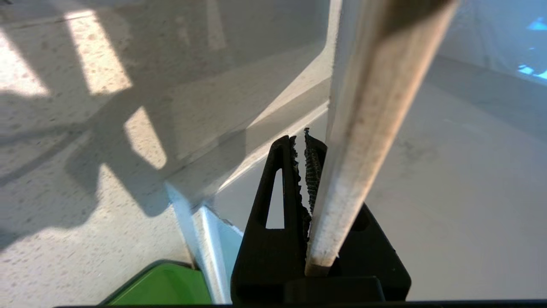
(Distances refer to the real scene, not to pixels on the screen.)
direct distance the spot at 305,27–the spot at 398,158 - 200 mm
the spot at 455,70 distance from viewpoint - 519 mm
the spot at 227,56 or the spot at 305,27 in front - the spot at 227,56
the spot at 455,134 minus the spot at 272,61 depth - 50 mm
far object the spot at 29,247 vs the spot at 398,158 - the spot at 398,158
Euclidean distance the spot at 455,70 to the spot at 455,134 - 211 mm
